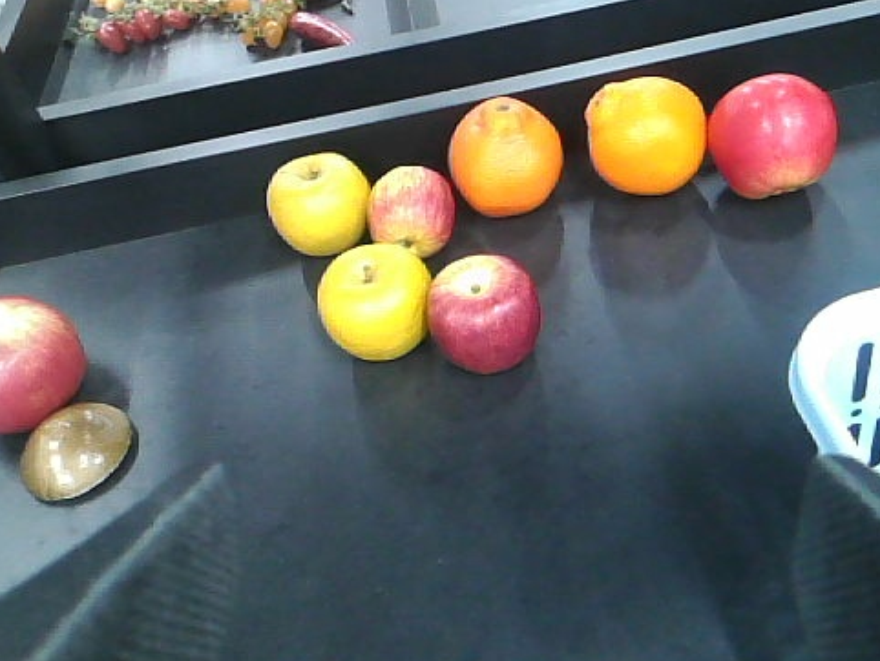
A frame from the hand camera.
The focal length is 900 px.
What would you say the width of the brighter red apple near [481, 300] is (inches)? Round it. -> Somewhere near 3 inches.
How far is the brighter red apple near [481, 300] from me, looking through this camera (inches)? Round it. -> 23 inches, roughly.
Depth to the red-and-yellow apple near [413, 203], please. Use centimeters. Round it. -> It's 68 centimeters away.
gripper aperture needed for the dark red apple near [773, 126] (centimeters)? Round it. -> Roughly 9 centimeters.
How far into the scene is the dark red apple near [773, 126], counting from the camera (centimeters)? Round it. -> Roughly 65 centimeters from the viewpoint.
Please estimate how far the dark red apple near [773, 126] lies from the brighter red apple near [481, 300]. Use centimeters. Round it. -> I'd say 25 centimeters.
